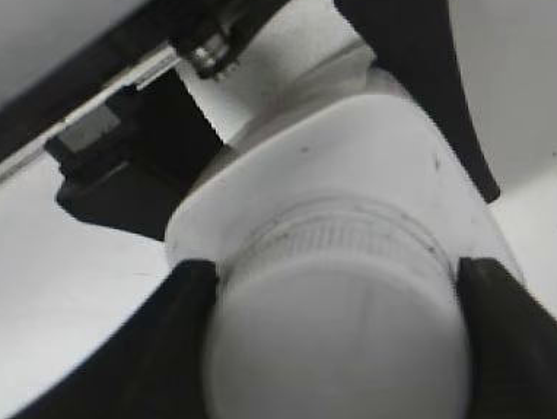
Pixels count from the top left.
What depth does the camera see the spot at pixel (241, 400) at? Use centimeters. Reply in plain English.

It's 10.0 cm away.

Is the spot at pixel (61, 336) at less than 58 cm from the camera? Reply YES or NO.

YES

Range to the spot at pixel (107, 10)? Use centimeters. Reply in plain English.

It's roughly 6.6 cm from the lens.

